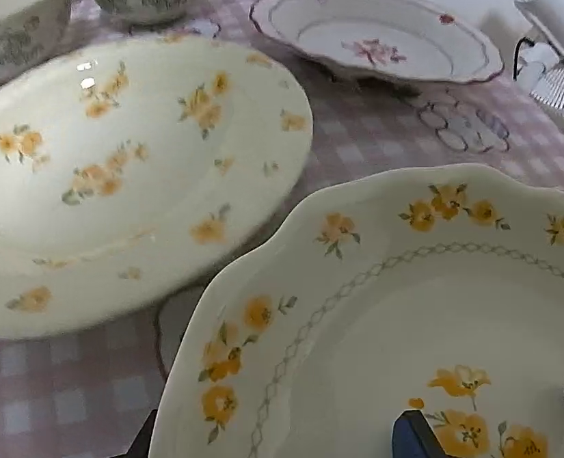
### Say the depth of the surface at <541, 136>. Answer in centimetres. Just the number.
25

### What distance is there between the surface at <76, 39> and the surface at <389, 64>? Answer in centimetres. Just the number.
27

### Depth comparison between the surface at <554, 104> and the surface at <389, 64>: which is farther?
surface at <554, 104>

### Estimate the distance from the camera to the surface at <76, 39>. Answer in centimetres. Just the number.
33

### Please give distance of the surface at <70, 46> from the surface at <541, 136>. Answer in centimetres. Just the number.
38

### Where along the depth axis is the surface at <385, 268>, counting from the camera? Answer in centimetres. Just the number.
14

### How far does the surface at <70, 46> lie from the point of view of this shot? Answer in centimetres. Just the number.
32

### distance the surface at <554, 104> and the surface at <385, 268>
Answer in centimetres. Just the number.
56

